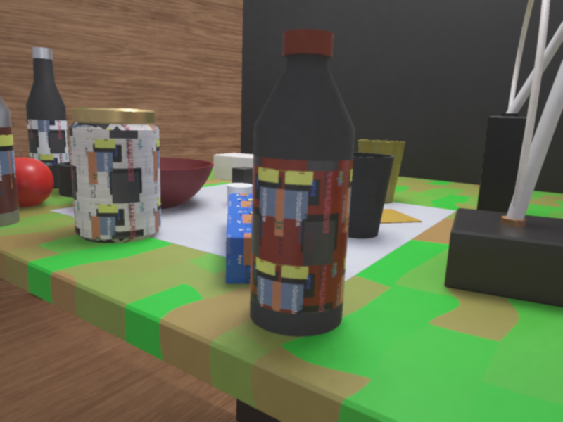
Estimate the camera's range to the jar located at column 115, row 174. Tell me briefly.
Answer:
It's roughly 42.8 cm from the lens.
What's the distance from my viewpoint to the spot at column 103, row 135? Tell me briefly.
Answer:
It's roughly 41.9 cm from the lens.
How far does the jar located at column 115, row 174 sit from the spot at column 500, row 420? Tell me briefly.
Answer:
I get 37.2 cm.
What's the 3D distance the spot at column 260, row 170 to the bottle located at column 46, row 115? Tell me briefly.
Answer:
I'd say 61.0 cm.
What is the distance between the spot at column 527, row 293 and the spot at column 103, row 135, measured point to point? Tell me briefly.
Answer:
Estimated: 39.1 cm.
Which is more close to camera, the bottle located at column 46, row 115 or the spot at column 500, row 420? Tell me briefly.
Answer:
The spot at column 500, row 420 is closer.
